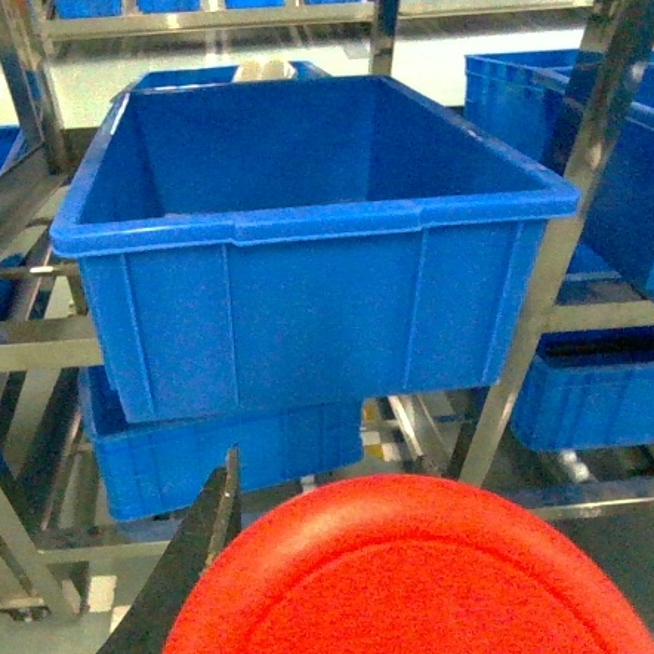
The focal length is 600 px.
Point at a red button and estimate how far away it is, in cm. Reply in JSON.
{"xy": [412, 595], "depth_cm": 6.7}
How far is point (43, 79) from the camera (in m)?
1.093
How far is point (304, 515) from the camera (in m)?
0.071
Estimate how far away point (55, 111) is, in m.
1.136
